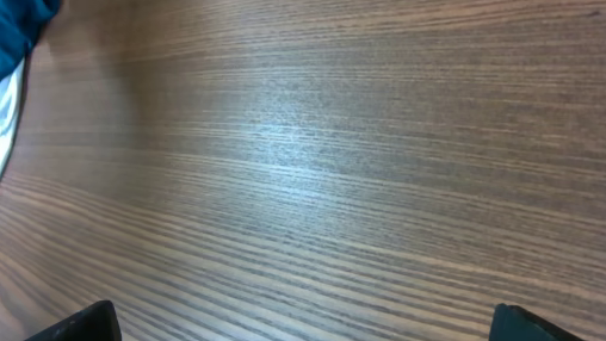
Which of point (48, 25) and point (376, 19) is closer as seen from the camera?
point (376, 19)

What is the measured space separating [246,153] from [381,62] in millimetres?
104

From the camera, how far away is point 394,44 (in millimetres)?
215

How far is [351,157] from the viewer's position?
21.7 cm

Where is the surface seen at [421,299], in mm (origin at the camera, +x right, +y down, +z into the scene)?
(58, 63, 184)

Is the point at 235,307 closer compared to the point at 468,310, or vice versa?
the point at 468,310

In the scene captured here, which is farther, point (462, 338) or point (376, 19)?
point (376, 19)

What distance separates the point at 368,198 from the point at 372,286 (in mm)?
46

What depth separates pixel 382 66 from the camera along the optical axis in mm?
217

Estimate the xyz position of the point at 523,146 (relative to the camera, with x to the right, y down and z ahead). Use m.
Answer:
(0.100, -0.011, 0.172)

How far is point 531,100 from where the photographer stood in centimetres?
17.3

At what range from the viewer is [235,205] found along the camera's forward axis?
0.841 ft

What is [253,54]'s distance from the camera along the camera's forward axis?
0.887 ft

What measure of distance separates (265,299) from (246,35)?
18.0cm

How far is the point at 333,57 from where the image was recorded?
23.5cm

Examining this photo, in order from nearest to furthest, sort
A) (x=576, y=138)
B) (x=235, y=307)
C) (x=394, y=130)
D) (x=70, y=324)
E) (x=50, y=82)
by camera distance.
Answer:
(x=70, y=324) < (x=576, y=138) < (x=394, y=130) < (x=235, y=307) < (x=50, y=82)

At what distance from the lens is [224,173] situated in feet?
0.871

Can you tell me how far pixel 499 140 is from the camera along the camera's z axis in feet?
0.584

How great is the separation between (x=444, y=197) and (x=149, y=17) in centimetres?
29.7

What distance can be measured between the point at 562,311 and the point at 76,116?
41.4cm

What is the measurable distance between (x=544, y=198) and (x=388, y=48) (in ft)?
0.366

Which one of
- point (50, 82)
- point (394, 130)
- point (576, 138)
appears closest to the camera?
point (576, 138)

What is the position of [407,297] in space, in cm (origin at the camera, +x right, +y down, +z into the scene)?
(5.2, 6.3, 18.8)
